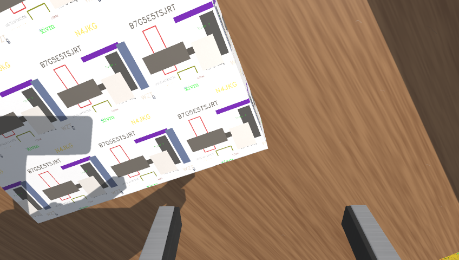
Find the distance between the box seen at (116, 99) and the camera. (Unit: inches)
About 6.7 inches.

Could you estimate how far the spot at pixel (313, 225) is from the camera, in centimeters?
About 29.0 centimeters.

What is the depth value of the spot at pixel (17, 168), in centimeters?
About 19.3 centimeters.

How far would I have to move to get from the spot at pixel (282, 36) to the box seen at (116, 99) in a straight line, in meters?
About 0.119 meters.

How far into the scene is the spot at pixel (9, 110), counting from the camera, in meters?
About 0.172 meters.

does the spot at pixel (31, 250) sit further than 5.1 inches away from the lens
Yes.

